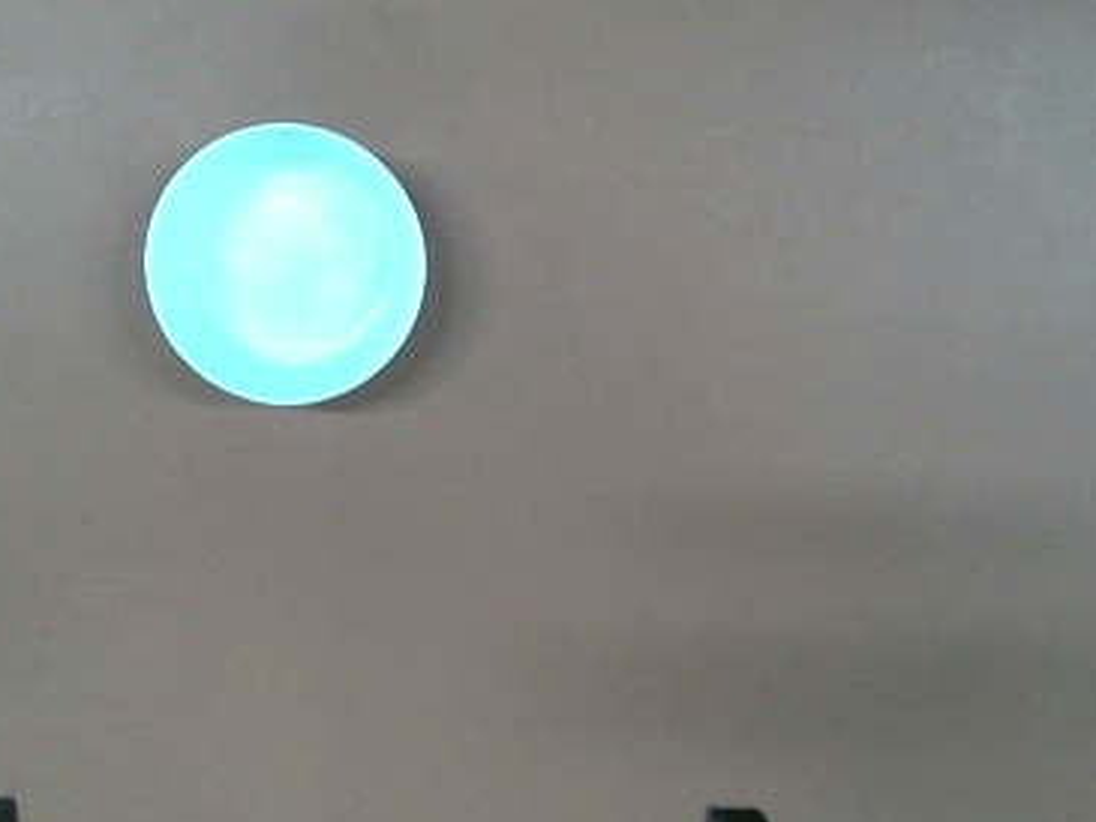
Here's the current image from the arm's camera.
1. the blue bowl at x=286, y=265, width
12.3 centimeters
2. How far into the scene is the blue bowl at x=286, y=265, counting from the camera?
53.1 centimeters
